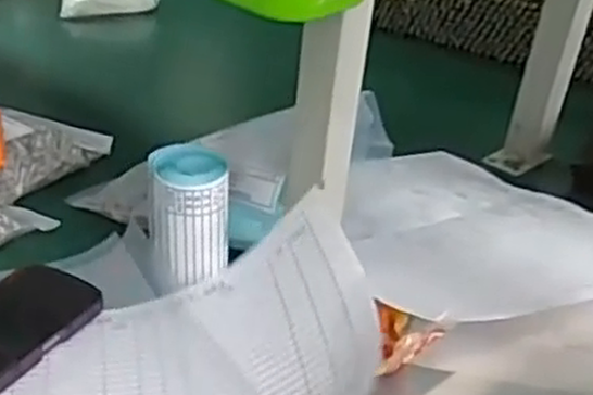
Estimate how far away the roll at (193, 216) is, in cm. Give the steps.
Edges: (186, 143), (190, 288)
Actual size: about 10.6 cm
Size in pixels = sqrt((190 - 186)^2 + (288 - 143)^2) = 145 px
Focal length: about 850 px
Distance from the camera = focal length * actual size / size in pixels = 850 * 10.6 / 145 = 62.1 cm
